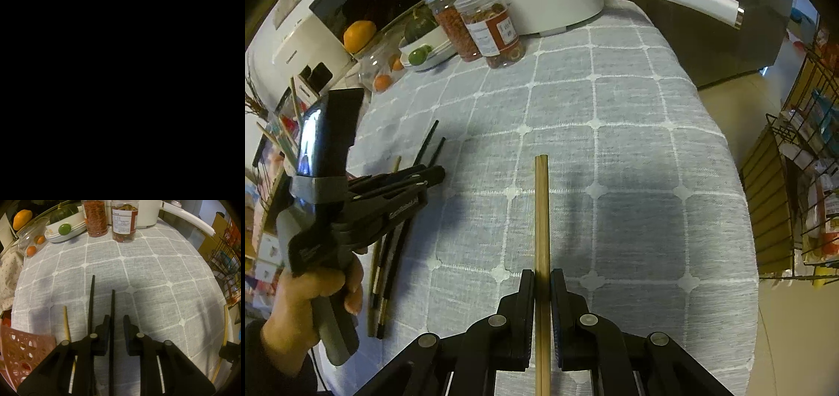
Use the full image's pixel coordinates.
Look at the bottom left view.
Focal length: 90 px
The wooden chopstick at (66, 320) sits 12.4 cm from the camera.
The point at (167, 226) sits 24.1 cm from the camera.
The white bowl at (54, 228) sits 15.6 cm from the camera.
The point at (86, 237) sits 21.2 cm from the camera.
The point at (136, 286) sits 14.5 cm from the camera.
The point at (93, 255) sits 17.8 cm from the camera.
Along the camera's viewing axis, the point at (52, 303) is 13.7 cm out.
